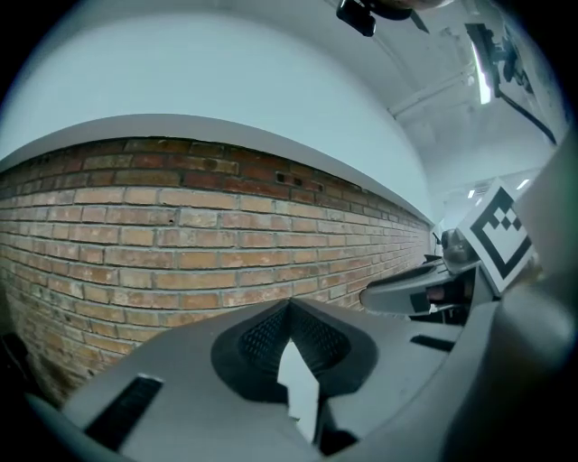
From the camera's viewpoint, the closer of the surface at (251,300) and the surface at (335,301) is the surface at (251,300).
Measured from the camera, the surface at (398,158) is 90.3 centimetres away.
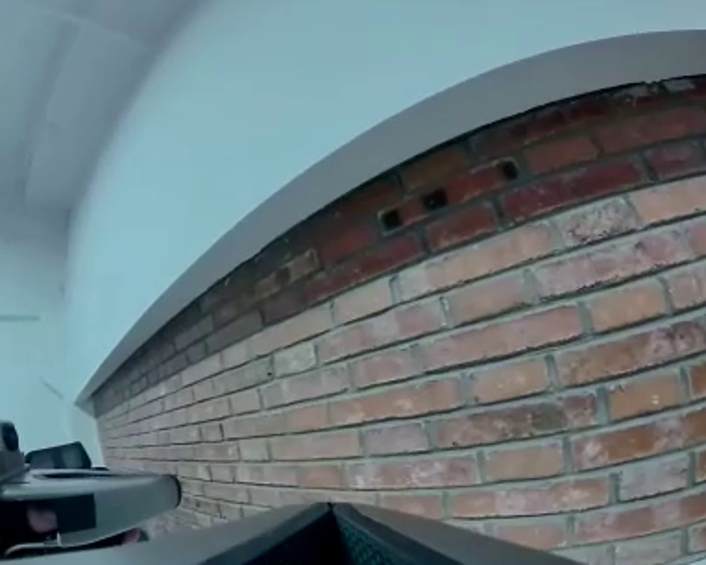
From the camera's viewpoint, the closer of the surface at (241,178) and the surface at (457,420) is the surface at (457,420).
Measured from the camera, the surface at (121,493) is 8.9 centimetres away.
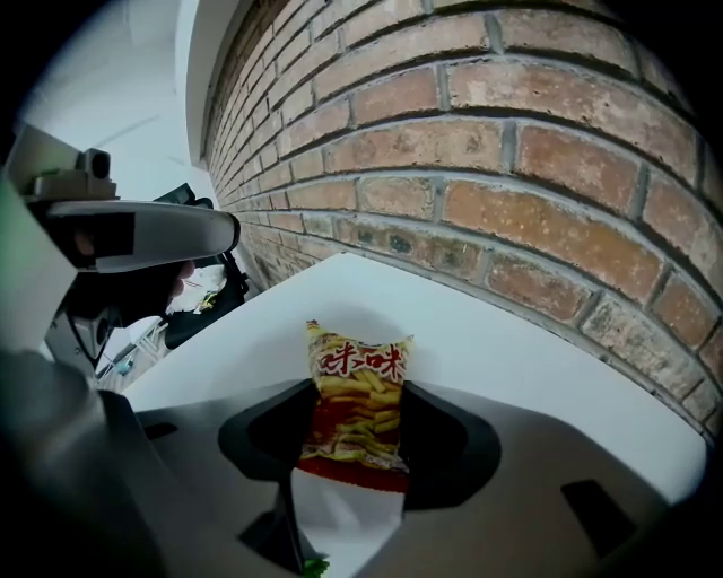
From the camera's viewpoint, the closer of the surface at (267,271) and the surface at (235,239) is the surface at (235,239).
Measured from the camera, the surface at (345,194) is 23.8 centimetres away.
